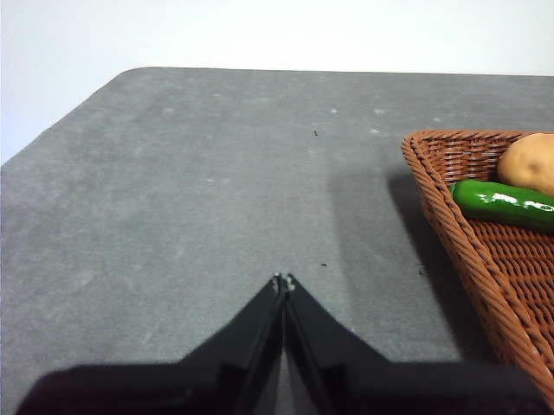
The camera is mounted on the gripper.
Operator: Please identify which of the yellow-brown potato at pixel (532,161) and the surface at (13,380) is nearest the camera.
(1) the yellow-brown potato at pixel (532,161)
(2) the surface at (13,380)
Robot: (2)
Operator: Estimate the camera's range to the long green vegetable at pixel (502,203).
(1) 21.2 inches
(2) 36.4 inches
(3) 12.3 inches
Robot: (3)
Operator: Camera distance of the basket at pixel (485,251)?
(1) 13.5 inches
(2) 3.8 inches
(3) 8.8 inches
(4) 5.8 inches
Robot: (3)
Operator: depth from camera for the surface at (71,364)
(1) 19.5 inches
(2) 9.0 inches
Robot: (2)
Operator: what is distance of the surface at (483,87) to the camera
(1) 13.5 inches
(2) 25.7 inches
Robot: (2)
Operator: Do you think the surface at (126,77) or the surface at (297,242) is closer to the camera?
(1) the surface at (297,242)
(2) the surface at (126,77)
Robot: (1)
Operator: In the actual world, the long green vegetable at pixel (502,203) is how far from the yellow-brown potato at pixel (532,161)?
(1) 0.8 inches
(2) 1.7 inches
Robot: (2)
Operator: Is the surface at (177,79) in excess of 11 inches from the lens?
(1) No
(2) Yes
Robot: (2)
